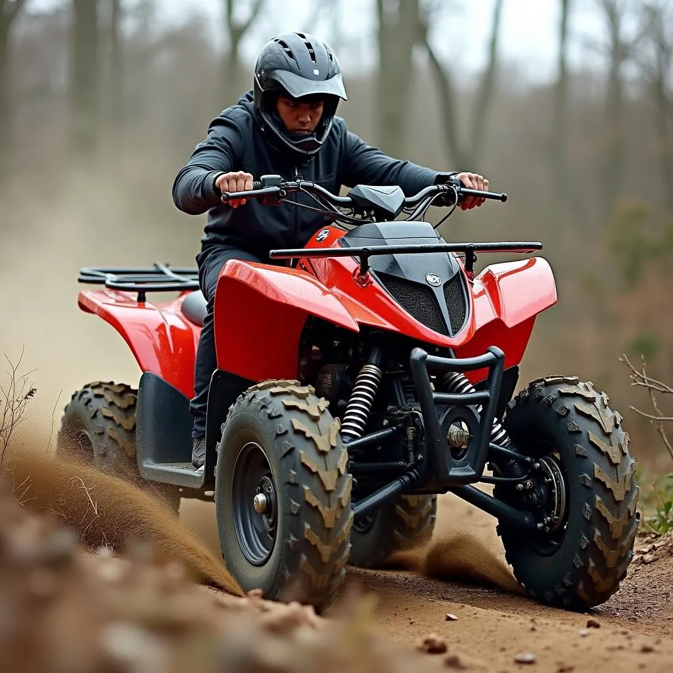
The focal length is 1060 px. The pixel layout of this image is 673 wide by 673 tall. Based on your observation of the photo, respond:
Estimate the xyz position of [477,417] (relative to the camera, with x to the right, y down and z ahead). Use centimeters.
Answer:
(57, 33, 429)

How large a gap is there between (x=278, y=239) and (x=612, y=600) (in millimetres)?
2346

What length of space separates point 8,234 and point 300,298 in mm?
18140

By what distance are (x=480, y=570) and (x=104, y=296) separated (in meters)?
2.84

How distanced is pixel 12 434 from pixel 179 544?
63.3 inches

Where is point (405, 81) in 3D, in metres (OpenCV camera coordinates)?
(1.01, -3.75, 15.52)

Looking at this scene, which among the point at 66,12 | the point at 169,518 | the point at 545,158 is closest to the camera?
the point at 169,518

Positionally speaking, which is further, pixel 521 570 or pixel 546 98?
pixel 546 98

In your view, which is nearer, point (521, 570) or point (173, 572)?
point (173, 572)

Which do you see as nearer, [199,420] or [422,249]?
[422,249]

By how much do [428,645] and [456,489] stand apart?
1145 mm

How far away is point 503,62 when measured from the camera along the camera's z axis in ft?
123

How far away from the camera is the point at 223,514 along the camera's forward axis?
177 inches

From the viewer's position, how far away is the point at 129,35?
32.0m

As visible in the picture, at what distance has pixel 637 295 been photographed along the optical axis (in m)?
22.0

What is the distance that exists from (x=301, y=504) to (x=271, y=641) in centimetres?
157

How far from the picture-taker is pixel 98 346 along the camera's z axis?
52.9 feet

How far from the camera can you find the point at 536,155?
3459cm

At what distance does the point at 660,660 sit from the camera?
3227mm

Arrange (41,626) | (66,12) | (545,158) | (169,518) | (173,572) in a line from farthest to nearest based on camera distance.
(545,158) > (66,12) > (169,518) > (173,572) > (41,626)

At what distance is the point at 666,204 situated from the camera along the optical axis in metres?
27.4

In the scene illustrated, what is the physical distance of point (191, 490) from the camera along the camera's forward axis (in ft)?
19.1

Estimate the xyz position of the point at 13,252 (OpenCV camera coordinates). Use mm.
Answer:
(-6015, -1560, 19703)
